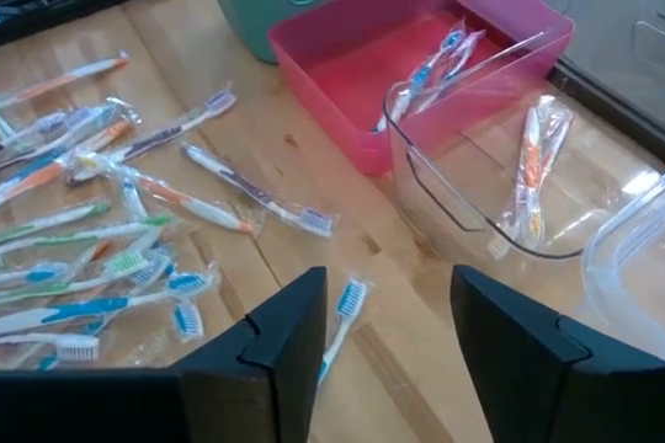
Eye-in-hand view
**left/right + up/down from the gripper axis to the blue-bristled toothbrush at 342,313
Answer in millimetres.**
24 to the left, 117 down

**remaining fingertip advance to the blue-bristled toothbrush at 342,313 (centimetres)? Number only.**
16.2

